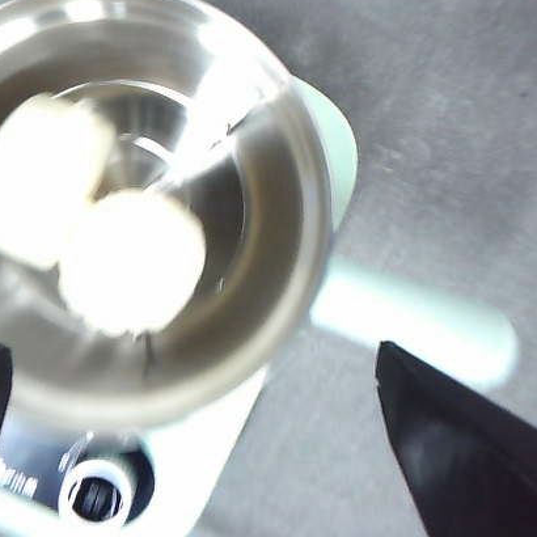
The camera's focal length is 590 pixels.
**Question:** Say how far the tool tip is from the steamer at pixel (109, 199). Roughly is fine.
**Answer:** approximately 10 centimetres

